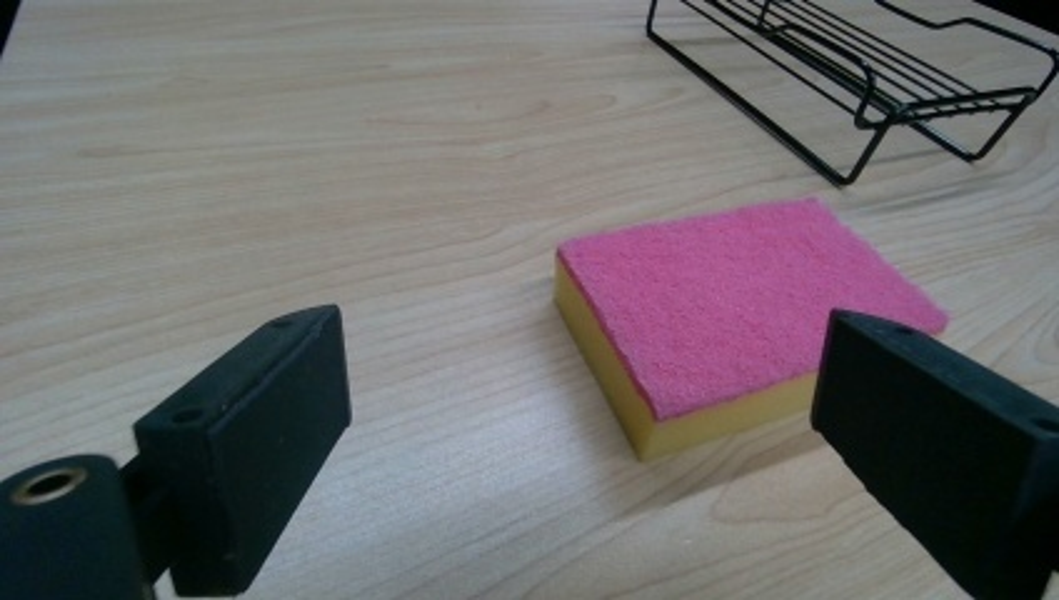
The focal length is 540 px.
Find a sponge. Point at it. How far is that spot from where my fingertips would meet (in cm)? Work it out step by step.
Where the fingertips would meet: at (576, 336), depth ≈ 11.4 cm
Sponge: at (695, 298), depth ≈ 17.1 cm
Forward = object depth − fingertip depth = 17.1 − 11.4 = 5.7 cm
Right of the fingertips ≈ 4.3 cm
Down from the fingertips ≈ -0.8 cm
Straight-line distance = √(forward² + right² + down²) = √(5.7² + 4.3² + (-0.8)²) = 7.2 cm
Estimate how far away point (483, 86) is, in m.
0.306
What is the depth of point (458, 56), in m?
0.329
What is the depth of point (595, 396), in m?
0.174
